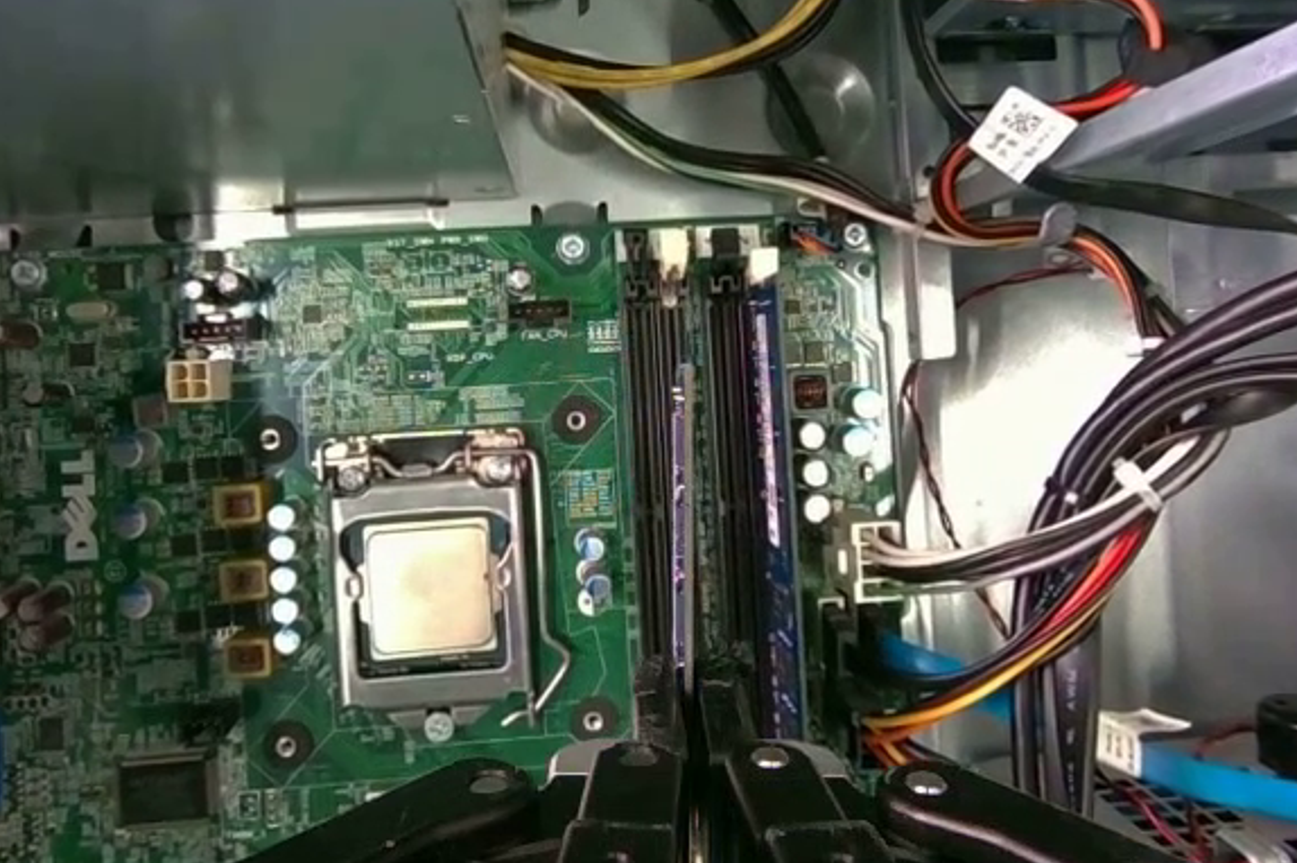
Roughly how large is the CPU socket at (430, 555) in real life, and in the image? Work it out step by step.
True span ≈ 6.7 cm
Edge pixels: (425, 434), (438, 709)
Span in the image = √((438 − 425)² + (709 − 434)²) = 275 px
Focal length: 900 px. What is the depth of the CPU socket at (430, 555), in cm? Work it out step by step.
Distance = focal length × true span / span in the image = 900 × 6.7 / 275 = 21.9 cm
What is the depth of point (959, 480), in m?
0.25
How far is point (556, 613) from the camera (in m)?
0.22
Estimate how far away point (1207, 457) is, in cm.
17.5
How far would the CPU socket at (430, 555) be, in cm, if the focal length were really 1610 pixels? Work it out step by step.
Distance = focal length × true span / span in the image = 1610 × 6.7 / 275 = 39.2 cm
